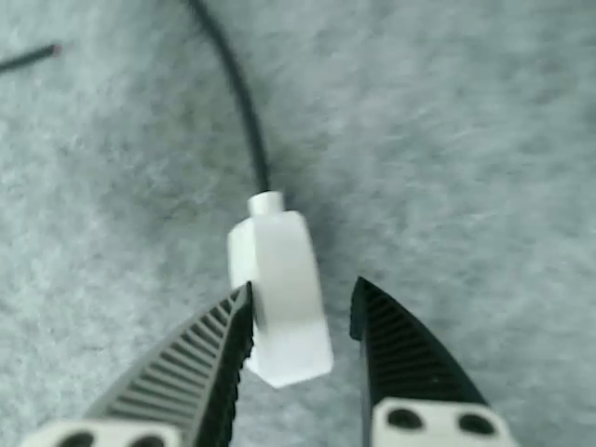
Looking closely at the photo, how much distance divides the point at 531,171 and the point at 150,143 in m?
0.127

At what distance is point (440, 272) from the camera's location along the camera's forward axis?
14.2 cm

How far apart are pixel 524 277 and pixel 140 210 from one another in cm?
13.7

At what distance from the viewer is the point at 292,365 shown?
12.2 centimetres

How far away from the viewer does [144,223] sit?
0.521 feet

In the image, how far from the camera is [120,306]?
0.169 meters

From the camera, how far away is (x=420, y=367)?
0.090 metres

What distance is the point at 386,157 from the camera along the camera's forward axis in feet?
0.450

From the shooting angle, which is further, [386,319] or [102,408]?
[386,319]

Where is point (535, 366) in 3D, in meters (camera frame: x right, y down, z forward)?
(0.081, 0.048, 0.143)

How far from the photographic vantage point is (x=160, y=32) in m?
0.142

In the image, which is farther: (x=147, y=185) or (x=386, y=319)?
(x=147, y=185)

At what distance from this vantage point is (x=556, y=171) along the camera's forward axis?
0.129 meters

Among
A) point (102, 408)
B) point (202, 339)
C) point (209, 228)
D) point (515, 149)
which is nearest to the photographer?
point (102, 408)

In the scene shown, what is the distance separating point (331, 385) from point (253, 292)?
0.059m

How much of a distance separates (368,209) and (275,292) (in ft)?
0.145

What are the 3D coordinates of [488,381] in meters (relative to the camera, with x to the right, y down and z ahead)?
(0.067, 0.055, 0.147)
